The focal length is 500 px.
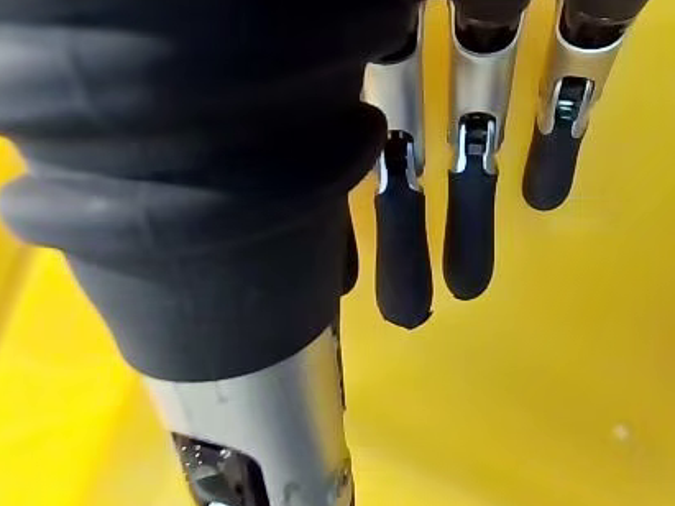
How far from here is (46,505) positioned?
0.158 meters

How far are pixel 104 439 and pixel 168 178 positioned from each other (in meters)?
0.141

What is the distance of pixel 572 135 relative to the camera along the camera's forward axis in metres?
0.123

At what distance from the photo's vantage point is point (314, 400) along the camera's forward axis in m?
0.071

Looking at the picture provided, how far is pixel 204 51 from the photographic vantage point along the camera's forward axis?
4.5 cm

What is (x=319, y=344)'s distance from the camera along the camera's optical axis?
6.8 cm

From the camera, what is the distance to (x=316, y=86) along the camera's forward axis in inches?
2.03

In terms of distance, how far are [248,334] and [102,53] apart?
0.110ft

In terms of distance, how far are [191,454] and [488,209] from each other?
0.308 ft

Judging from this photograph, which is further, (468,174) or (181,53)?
(468,174)

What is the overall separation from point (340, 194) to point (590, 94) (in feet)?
0.294

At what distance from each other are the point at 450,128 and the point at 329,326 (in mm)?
76

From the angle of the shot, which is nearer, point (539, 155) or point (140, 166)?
point (140, 166)

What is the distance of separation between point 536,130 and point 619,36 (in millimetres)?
31

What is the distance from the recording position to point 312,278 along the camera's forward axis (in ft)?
0.206

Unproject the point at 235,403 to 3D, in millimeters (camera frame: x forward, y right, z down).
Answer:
(67, -13, 20)

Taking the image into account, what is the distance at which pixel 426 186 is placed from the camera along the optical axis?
138 mm

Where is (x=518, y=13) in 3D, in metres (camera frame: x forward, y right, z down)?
(0.098, 0.037, -0.050)

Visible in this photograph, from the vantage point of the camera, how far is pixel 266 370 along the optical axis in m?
0.066

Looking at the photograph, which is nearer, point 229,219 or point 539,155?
point 229,219

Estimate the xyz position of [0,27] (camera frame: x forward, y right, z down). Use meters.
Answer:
(0.047, -0.030, -0.020)
